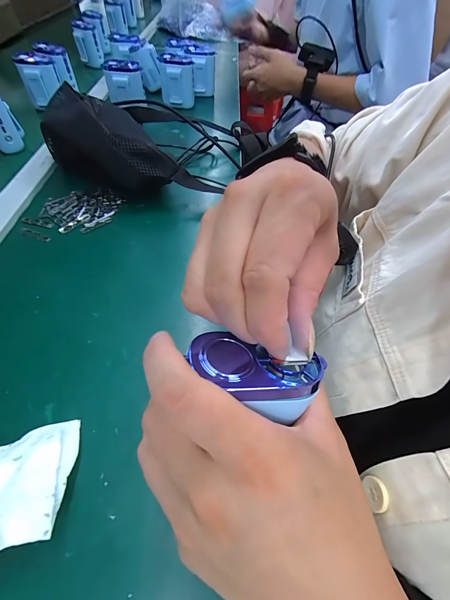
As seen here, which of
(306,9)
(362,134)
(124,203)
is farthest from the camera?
(306,9)

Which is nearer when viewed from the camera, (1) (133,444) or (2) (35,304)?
(1) (133,444)

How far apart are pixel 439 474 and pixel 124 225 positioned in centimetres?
37.9

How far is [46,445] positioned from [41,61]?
2.242 feet

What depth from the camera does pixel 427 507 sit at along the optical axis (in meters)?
0.12

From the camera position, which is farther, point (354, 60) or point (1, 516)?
point (354, 60)

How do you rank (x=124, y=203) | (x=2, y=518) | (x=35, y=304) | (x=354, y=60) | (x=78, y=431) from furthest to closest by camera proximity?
(x=354, y=60), (x=124, y=203), (x=35, y=304), (x=78, y=431), (x=2, y=518)

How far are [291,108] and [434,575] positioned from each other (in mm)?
897

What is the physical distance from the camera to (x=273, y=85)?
2.062 ft

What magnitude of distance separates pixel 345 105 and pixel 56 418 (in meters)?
0.77

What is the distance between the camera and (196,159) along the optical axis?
47.7 centimetres

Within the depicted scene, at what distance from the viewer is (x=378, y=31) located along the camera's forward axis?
472 millimetres

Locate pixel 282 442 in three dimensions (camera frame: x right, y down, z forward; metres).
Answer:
(0.023, 0.056, 0.108)

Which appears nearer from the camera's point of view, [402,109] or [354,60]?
[402,109]

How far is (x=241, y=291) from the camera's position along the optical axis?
11.5cm

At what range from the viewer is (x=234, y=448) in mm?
101

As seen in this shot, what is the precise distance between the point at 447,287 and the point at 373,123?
192mm

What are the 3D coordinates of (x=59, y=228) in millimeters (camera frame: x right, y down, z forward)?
(-211, -91, 349)

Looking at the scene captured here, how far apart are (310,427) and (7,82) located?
1.23 m

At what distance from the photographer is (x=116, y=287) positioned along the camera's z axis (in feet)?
1.00

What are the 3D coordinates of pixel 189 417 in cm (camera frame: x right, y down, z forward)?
(-1.3, 4.3, 10.1)

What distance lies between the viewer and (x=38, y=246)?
331mm

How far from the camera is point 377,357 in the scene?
6.13 inches
